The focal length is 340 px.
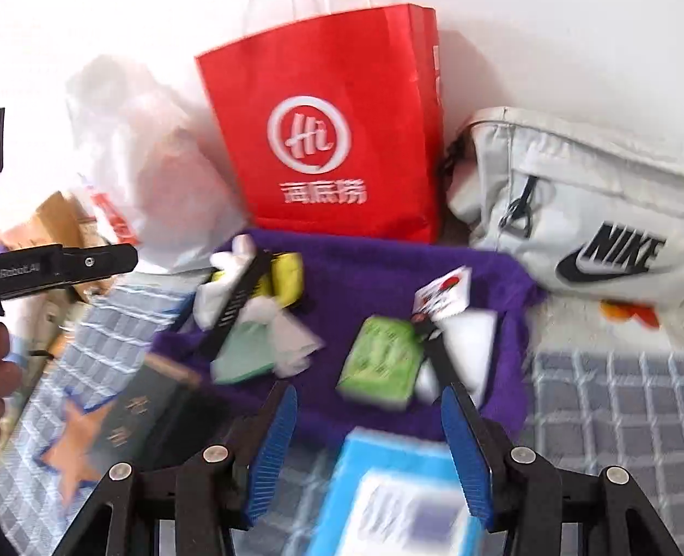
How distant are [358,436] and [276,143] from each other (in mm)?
286

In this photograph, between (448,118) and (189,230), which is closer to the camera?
(448,118)

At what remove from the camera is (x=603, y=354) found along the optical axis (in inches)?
9.37

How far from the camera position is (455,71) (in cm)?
32.3

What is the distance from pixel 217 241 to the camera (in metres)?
0.423

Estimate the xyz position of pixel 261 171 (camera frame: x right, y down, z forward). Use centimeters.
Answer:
(-9.2, -12.1, 36.3)

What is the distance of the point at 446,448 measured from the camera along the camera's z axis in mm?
170

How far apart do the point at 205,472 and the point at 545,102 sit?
442mm

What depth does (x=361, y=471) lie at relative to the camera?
0.169m

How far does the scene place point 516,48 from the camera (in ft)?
0.907

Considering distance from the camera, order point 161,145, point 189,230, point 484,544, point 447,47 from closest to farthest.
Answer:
1. point 484,544
2. point 447,47
3. point 161,145
4. point 189,230

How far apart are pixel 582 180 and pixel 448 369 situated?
0.682 feet

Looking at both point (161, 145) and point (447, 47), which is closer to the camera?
point (447, 47)

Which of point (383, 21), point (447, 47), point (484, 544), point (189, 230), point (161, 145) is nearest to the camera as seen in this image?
point (484, 544)

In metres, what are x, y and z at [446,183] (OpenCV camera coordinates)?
(0.114, -0.108, 0.353)

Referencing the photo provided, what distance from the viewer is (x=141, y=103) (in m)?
0.292

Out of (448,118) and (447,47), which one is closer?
(447,47)

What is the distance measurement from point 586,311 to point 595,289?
0.026 m

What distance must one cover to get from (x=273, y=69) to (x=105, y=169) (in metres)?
0.225

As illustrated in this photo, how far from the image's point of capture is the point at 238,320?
304 mm

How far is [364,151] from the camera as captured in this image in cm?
30.4

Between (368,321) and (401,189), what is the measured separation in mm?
133

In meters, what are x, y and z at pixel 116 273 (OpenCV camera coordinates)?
(-0.145, -0.006, 0.181)
